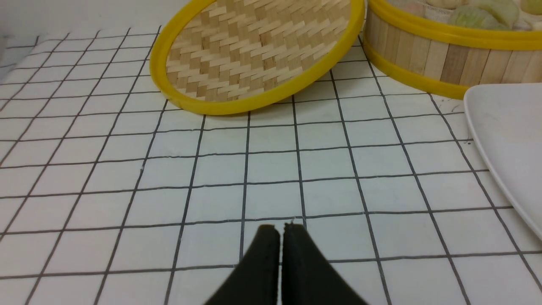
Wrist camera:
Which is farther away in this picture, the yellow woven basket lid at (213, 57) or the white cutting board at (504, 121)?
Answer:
The yellow woven basket lid.
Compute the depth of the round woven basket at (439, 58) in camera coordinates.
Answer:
378 mm.
